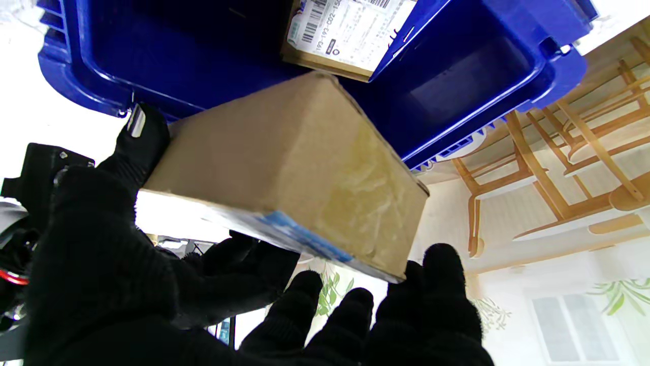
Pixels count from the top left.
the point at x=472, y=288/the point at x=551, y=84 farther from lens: The point at x=472, y=288
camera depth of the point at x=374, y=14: 10 inches
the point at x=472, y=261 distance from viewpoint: 23 inches
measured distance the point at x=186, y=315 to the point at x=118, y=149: 4 inches
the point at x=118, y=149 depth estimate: 5 inches
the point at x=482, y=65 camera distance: 9 inches
